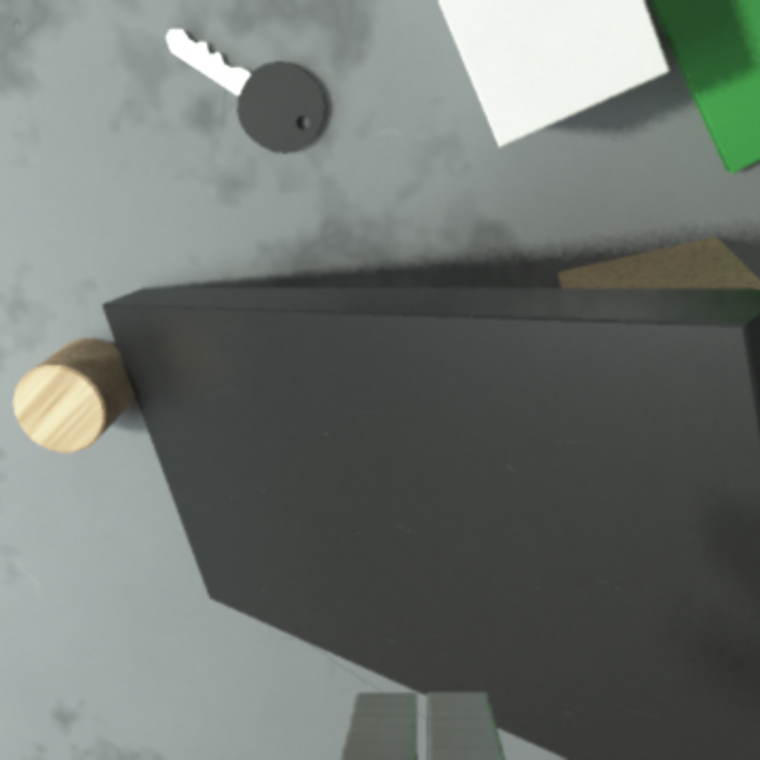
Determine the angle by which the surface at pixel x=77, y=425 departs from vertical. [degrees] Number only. 90
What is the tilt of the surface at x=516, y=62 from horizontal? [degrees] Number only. 0
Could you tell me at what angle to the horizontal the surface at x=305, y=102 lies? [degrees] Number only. 0
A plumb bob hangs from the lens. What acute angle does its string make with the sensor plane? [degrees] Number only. 69
